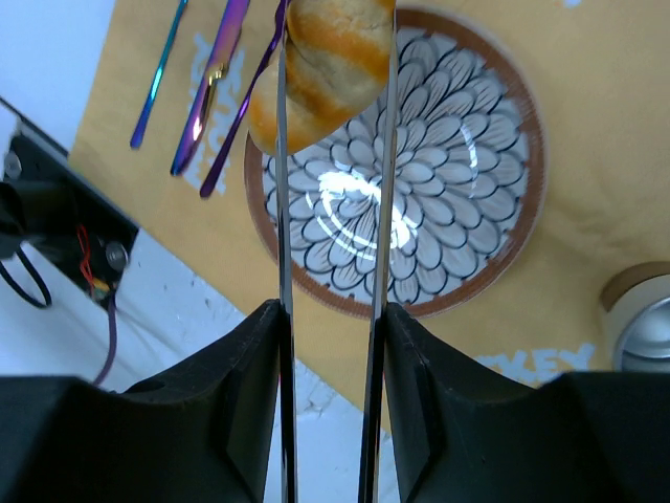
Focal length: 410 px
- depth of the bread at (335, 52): 17.5 cm.
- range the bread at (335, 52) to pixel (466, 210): 14.8 cm.
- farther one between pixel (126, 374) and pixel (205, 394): Pixel (126, 374).
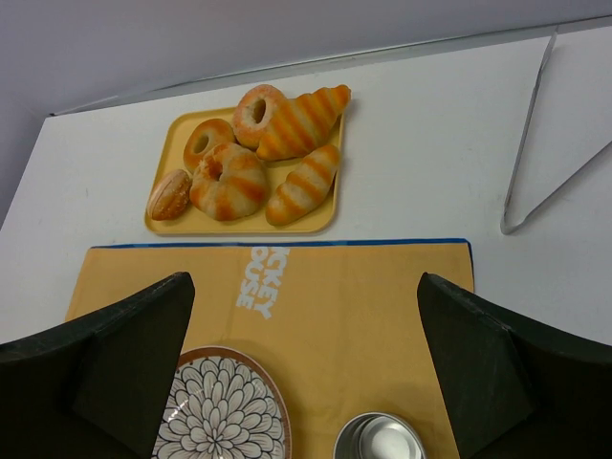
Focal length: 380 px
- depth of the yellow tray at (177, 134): 64.4 cm.
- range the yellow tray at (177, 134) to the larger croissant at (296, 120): 25.5 cm.
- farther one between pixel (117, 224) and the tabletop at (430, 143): Pixel (117, 224).
